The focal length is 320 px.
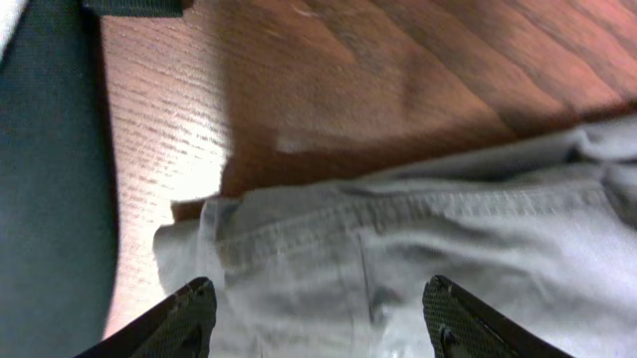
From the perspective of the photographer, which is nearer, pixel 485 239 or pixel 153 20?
pixel 153 20

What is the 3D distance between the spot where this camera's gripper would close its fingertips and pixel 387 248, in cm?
4.3

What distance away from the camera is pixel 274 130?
0.416ft

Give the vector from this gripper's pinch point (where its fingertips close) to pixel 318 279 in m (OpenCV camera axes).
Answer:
(0.000, 0.005, 0.031)

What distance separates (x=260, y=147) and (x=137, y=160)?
0.048 m

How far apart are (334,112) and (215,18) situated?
5.3 centimetres

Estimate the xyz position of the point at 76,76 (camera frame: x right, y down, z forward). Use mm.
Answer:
(-83, -35, 108)

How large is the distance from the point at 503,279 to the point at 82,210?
173 millimetres

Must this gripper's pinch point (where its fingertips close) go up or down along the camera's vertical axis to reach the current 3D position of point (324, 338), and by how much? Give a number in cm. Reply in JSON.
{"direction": "down", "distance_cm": 3.1}

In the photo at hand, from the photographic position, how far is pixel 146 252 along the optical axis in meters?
0.142

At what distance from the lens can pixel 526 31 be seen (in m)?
0.122

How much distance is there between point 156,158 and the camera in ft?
0.414

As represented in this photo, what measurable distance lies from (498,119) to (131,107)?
145 mm

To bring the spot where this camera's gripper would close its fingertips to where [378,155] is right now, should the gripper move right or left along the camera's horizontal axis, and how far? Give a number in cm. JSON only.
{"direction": "right", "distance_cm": 2.5}

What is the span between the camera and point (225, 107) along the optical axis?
0.398 feet

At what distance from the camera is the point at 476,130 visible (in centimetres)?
13.6

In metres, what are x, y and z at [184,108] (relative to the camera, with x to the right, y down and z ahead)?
(-0.051, -0.026, 0.120)

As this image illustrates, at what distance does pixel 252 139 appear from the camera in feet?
0.417

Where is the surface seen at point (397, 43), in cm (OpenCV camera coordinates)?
(2.8, -5.1, 11.9)

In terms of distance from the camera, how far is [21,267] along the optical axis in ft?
0.421

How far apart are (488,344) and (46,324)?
7.00 inches

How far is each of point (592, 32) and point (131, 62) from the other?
0.173m

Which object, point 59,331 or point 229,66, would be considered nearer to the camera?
point 229,66

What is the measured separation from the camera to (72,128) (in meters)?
0.113
